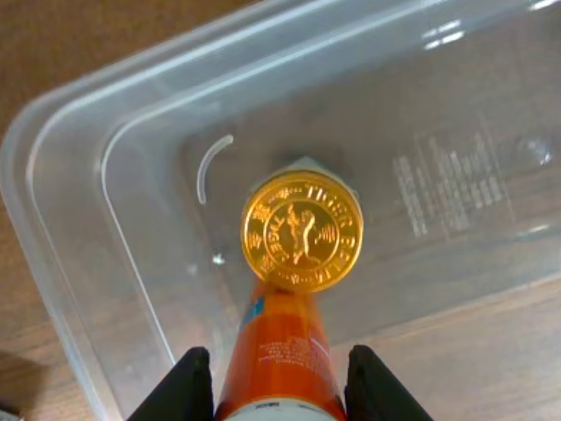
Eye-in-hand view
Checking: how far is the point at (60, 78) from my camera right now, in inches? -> 8.0 inches
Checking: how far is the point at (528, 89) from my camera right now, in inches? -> 7.5 inches
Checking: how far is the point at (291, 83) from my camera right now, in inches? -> 7.7 inches
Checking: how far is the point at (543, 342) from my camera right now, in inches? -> 8.0 inches
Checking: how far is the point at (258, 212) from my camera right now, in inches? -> 5.8 inches
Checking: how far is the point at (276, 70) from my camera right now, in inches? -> 7.7 inches
